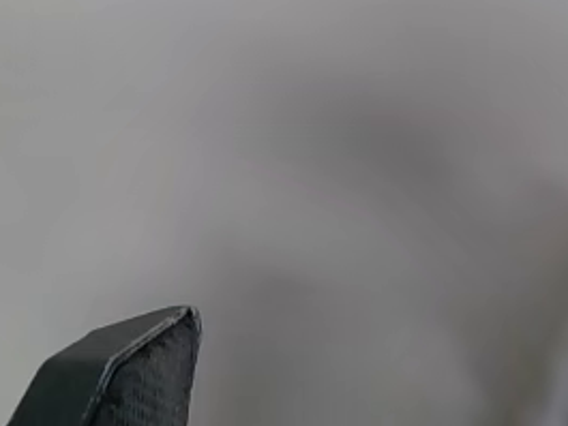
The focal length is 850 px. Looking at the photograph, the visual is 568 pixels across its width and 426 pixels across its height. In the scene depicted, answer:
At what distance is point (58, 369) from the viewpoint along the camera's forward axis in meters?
0.075

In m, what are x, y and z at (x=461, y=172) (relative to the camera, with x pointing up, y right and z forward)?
(0.007, 0.031, 0.147)

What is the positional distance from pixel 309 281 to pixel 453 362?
27mm

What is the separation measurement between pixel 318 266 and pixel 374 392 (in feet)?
0.075

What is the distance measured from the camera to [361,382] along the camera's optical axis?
0.431 ft

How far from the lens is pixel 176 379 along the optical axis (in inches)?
3.75

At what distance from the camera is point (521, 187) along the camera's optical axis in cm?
14.5

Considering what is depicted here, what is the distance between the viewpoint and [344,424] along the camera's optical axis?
0.127 metres

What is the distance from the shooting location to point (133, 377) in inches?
3.11

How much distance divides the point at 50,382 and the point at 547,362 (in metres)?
0.086

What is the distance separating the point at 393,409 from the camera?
0.425 feet

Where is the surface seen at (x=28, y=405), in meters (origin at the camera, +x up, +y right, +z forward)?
(-0.016, -0.021, 0.071)

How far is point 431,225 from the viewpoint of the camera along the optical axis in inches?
5.64

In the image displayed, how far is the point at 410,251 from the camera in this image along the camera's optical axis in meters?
0.141

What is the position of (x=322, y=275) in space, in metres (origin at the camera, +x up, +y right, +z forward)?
(-0.010, 0.006, 0.139)
